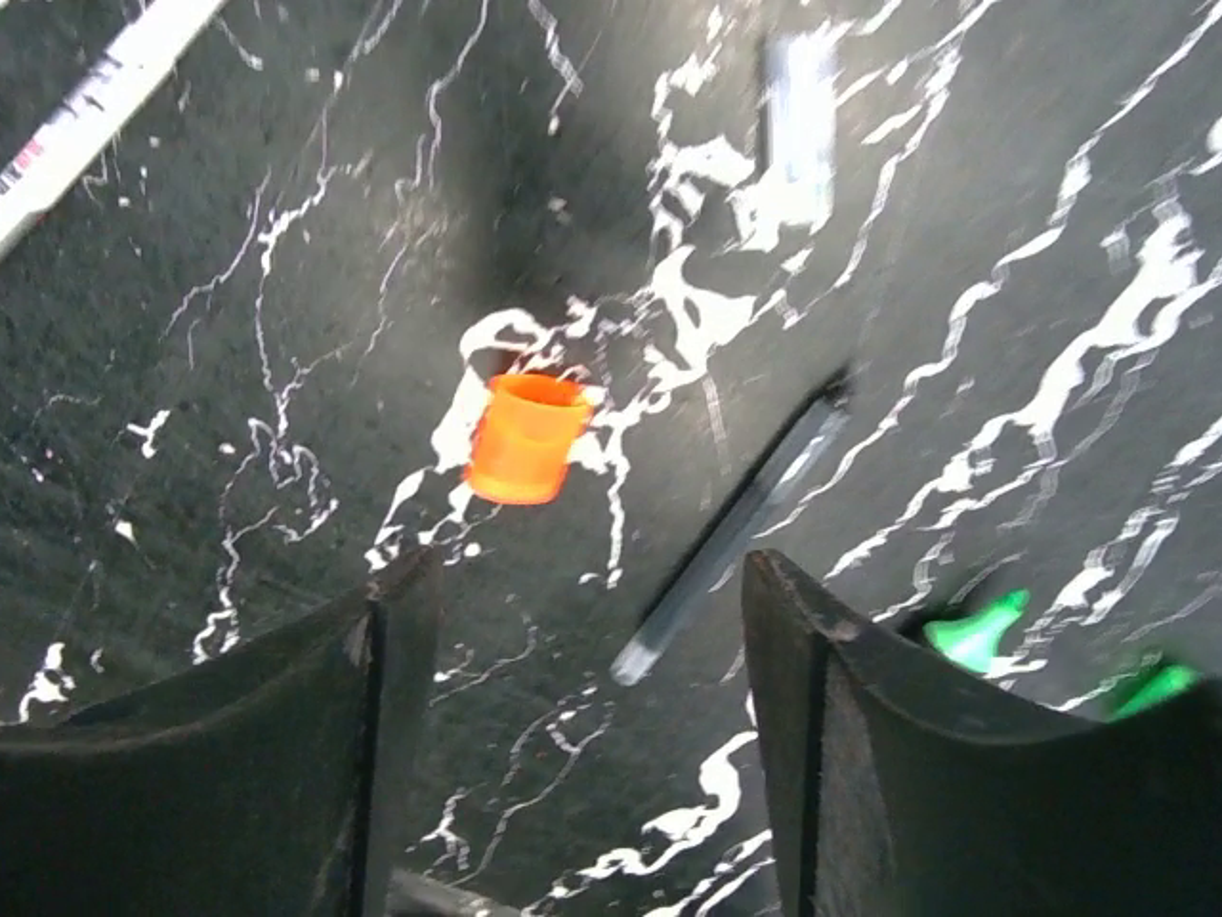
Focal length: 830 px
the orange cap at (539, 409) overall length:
3.4 centimeters.
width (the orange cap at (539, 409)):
2.3 centimeters.
